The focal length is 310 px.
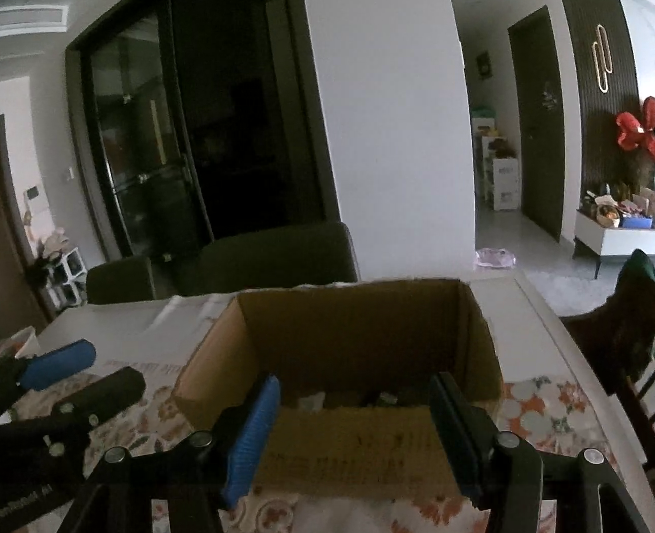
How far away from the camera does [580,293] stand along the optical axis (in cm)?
148.7

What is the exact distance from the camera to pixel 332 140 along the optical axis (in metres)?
1.212

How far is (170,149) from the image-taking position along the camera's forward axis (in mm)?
1451

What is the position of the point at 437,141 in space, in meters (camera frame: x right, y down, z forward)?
(0.435, -0.520, 1.152)

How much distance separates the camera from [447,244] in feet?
4.403

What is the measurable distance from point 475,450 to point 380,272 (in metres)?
1.396

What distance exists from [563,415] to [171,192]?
1.831 meters

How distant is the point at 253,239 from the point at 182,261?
1.267 m

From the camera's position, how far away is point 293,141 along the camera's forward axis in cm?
138.0

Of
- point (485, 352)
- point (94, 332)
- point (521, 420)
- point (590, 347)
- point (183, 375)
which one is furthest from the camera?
point (94, 332)

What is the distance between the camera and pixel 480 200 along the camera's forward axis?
3.214 metres

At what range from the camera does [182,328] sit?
586mm

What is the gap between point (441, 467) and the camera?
0.582 feet

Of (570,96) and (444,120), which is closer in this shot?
(444,120)

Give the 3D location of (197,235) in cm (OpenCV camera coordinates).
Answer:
(-73.2, -18.2, 165.7)

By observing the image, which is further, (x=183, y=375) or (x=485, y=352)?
(x=183, y=375)

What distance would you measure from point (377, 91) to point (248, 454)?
1.288 metres

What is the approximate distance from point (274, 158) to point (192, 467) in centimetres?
153.5

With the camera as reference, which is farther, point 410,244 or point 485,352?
point 410,244

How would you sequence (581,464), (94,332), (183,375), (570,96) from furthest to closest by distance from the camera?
(570,96), (94,332), (183,375), (581,464)

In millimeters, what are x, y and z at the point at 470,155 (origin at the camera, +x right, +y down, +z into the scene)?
(582, -476, 1153)

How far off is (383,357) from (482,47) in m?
4.189

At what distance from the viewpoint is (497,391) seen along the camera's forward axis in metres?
0.151
